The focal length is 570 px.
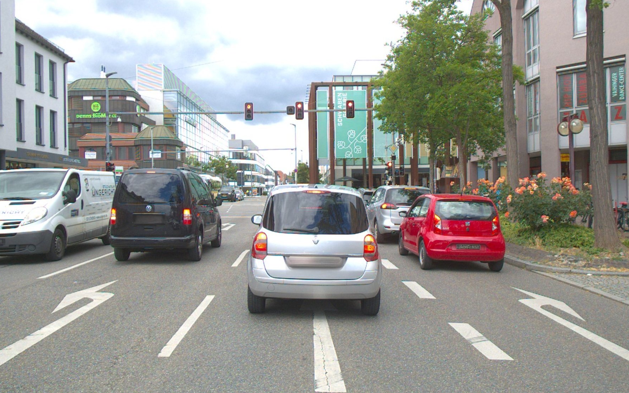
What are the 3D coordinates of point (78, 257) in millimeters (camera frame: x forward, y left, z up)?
(12851, 5290, -1312)

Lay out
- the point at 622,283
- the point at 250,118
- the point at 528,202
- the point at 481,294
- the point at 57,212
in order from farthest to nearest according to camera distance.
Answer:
the point at 250,118 > the point at 528,202 > the point at 57,212 > the point at 622,283 > the point at 481,294

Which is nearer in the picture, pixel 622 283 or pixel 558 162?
pixel 622 283

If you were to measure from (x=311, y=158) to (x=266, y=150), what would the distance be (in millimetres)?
7621

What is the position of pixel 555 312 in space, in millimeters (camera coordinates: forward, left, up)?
(7504, -3150, -1438)

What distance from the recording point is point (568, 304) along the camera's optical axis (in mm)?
7976

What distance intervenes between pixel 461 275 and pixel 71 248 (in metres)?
8.43

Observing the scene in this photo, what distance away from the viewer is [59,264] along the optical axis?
1172 cm

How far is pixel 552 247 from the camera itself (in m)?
13.3

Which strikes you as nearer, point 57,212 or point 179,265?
point 179,265

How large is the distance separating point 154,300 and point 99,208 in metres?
7.57

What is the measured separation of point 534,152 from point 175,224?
91.6ft

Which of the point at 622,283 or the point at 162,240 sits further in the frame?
the point at 162,240

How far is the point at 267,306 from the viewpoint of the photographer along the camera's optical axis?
22.8 ft

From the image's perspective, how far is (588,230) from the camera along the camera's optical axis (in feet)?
47.3

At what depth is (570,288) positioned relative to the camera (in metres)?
9.40

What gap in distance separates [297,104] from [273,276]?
2857cm

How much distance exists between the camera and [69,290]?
856 centimetres

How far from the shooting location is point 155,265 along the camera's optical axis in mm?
11124

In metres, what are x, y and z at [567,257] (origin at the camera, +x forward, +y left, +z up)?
(11.49, -5.08, -1.17)

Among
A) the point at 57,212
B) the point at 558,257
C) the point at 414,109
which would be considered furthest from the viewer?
the point at 414,109

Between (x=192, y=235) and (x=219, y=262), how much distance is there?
105 centimetres

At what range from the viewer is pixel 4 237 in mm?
11893
